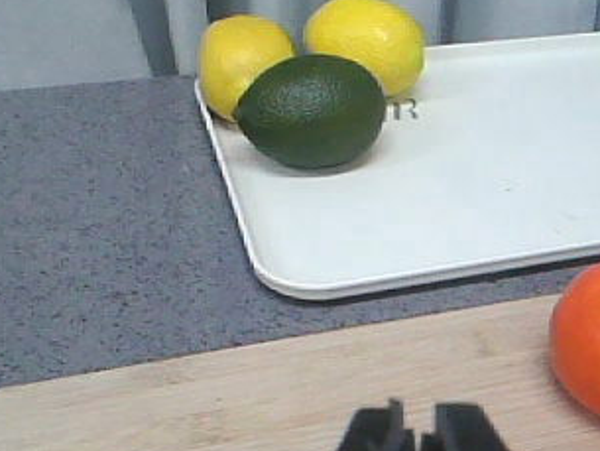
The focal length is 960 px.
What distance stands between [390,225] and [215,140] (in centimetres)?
12.4

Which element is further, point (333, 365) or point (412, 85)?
point (412, 85)

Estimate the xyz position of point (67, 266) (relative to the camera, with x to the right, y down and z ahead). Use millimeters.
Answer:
(-114, 21, 500)

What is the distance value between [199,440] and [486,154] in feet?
0.937

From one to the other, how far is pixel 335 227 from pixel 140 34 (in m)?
0.242

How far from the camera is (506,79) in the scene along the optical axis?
678mm

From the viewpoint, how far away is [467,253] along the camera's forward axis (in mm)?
496

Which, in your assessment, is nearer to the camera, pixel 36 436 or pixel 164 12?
pixel 36 436

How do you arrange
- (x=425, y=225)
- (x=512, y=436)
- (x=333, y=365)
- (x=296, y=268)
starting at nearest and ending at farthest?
(x=512, y=436)
(x=333, y=365)
(x=296, y=268)
(x=425, y=225)

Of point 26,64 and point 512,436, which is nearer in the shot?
point 512,436

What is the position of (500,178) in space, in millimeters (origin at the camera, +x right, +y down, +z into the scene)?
(118, -28, 562)

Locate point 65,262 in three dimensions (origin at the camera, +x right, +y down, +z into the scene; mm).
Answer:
(-116, 19, 503)

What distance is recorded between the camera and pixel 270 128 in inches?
21.24

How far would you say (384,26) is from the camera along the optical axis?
61.2cm

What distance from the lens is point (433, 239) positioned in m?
0.509

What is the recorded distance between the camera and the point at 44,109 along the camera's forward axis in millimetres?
642

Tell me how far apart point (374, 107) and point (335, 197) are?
0.057 m

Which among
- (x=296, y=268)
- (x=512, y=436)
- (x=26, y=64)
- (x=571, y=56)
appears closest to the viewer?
(x=512, y=436)

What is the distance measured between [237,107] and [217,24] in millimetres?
81

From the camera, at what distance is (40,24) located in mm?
648

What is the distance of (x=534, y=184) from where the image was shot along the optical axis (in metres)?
0.555

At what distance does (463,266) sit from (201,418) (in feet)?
0.508

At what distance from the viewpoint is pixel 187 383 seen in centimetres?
40.5
